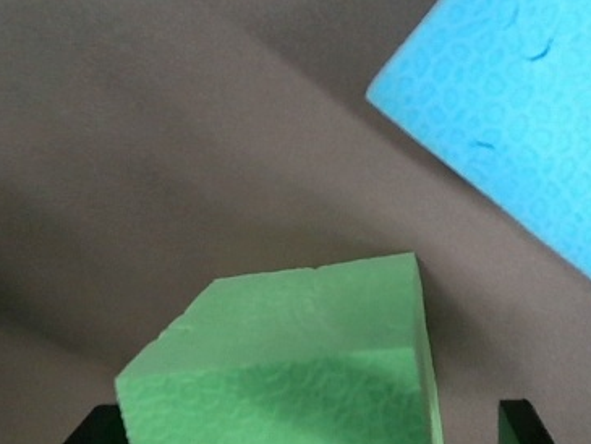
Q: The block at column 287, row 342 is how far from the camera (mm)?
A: 125 mm
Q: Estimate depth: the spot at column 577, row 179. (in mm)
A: 101 mm
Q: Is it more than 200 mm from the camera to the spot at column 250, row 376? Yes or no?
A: No
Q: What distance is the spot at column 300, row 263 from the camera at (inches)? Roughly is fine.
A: 7 in
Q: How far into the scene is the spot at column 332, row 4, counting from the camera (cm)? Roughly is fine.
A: 16 cm
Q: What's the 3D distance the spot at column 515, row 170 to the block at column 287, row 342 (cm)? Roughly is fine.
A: 5 cm
